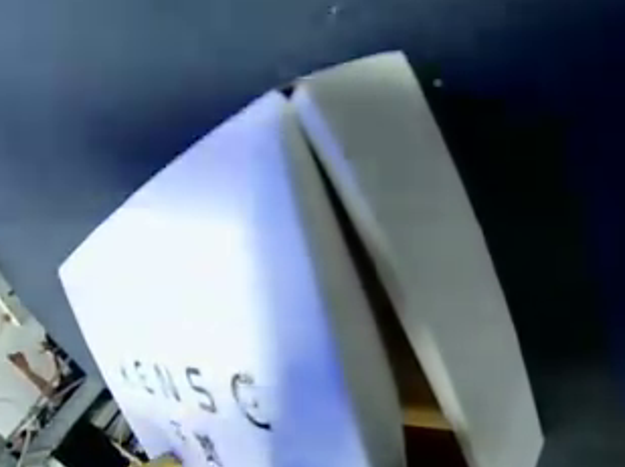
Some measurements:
From the lens, the surface at (514, 87) is about 0.08 metres away.
Comparing the surface at (11, 389) and the surface at (443, 368), the smaller distance from the camera belongs to the surface at (443, 368).
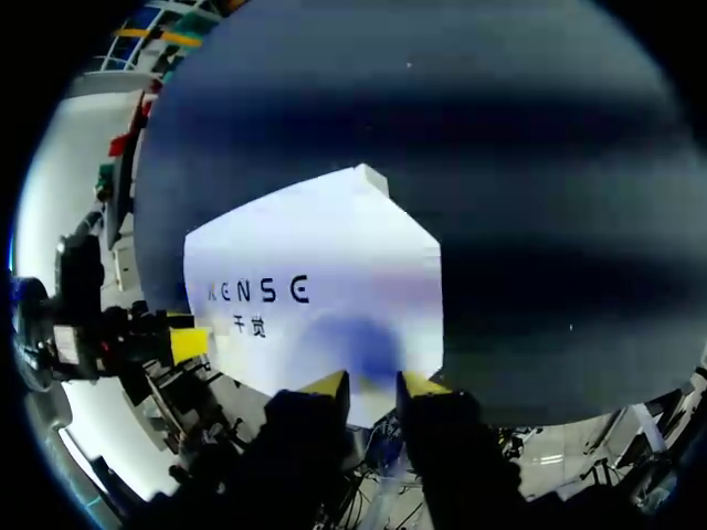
From the lens, the surface at (400, 172) is about 0.14 metres away.
Comparing the surface at (378, 393) and the surface at (409, 378), the smaller distance from the camera belongs to the surface at (409, 378).
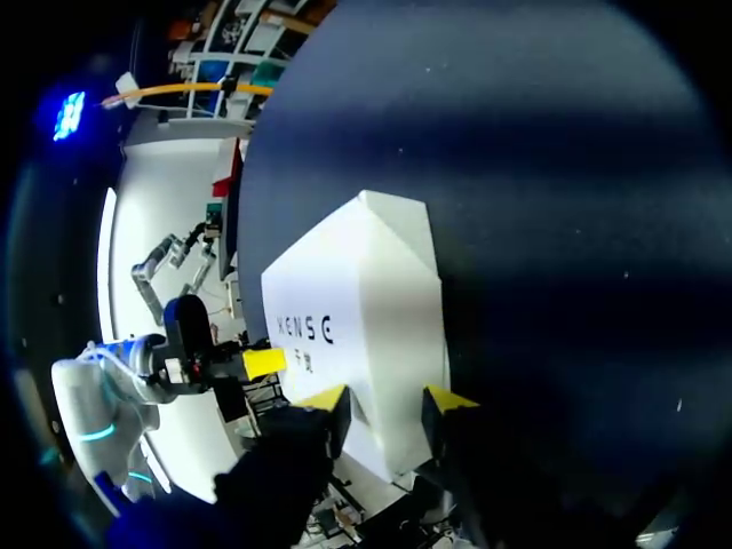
From the lens, the surface at (407, 459) is about 0.10 metres away.
Comparing the surface at (363, 301) and the surface at (216, 305), the smaller distance from the camera belongs to the surface at (363, 301).
